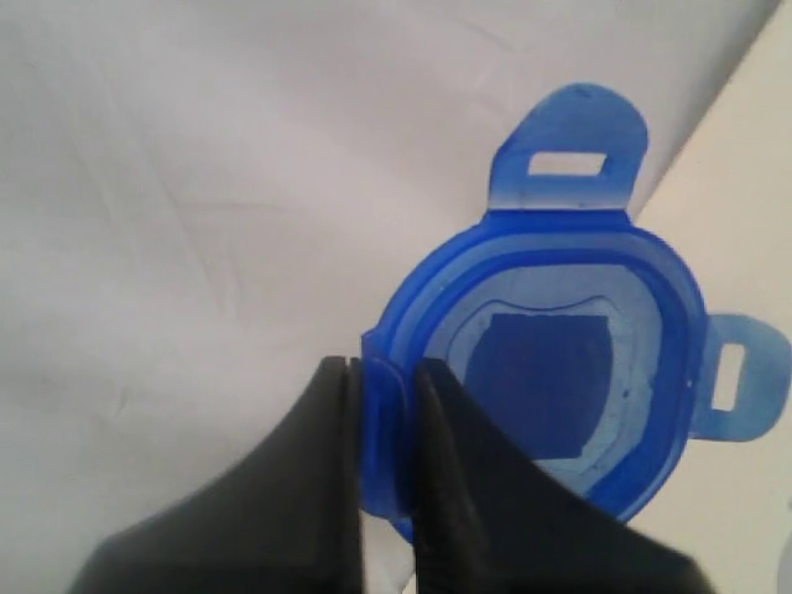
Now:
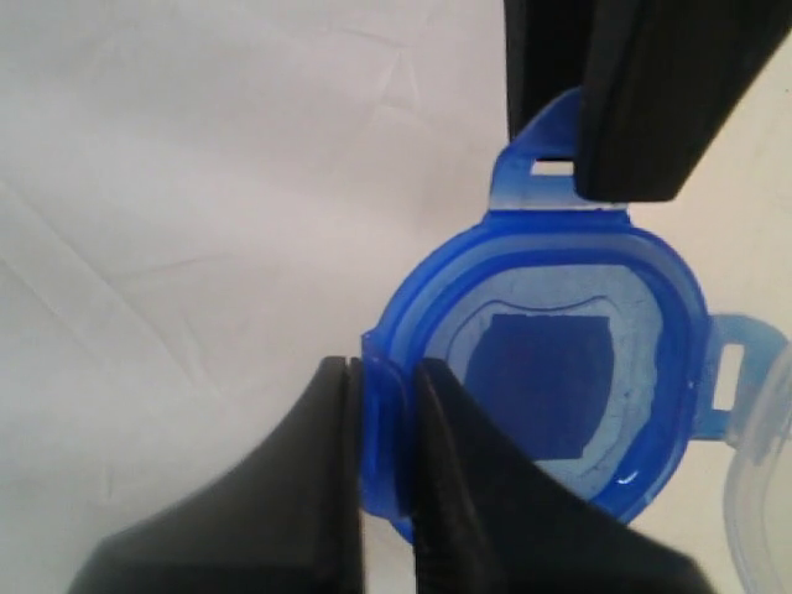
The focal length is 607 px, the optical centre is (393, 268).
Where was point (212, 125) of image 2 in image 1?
[308, 75]
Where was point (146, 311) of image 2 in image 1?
[199, 239]
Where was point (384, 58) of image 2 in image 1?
[488, 53]
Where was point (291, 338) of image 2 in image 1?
[327, 302]
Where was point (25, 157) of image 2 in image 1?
[123, 58]
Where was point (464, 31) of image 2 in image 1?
[571, 47]
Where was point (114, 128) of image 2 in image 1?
[215, 52]
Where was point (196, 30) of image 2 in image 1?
out of view
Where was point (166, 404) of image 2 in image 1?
[194, 334]
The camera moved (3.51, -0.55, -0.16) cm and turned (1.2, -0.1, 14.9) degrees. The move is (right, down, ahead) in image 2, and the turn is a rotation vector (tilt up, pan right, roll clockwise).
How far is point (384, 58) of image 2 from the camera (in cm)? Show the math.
Same point in image 1: (488, 53)
Lens distortion: small
Corrected for the turn = (488, 53) rotated by (-1.2, 0.1, -14.9) degrees = (432, 50)
Parallax in x = 432 - 384 = 48 px
Pixels from centre = 432 - 393 = 39 px
Depth = (focal length · move right - pixels from centre · move ahead) / parallax = (607 · 3.51 - 39 · (-0.16)) / 48 = (2130.57 - (-6.24)) / 48 = 2136.81 / 48 = 44.5 cm
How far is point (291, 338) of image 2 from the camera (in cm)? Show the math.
Same point in image 1: (327, 302)
Lens distortion: small
Corrected for the turn = (327, 302) rotated by (-1.2, 0.1, -14.9) degrees = (341, 330)
Parallax in x = 341 - 291 = 50 px
Pixels from centre = 341 - 393 = -52 px
Depth = (focal length · move right - pixels from centre · move ahead) / parallax = (607 · 3.51 - (-52) · (-0.16)) / 50 = (2130.57 - 8.32) / 50 = 2122.25 / 50 = 42.4 cm
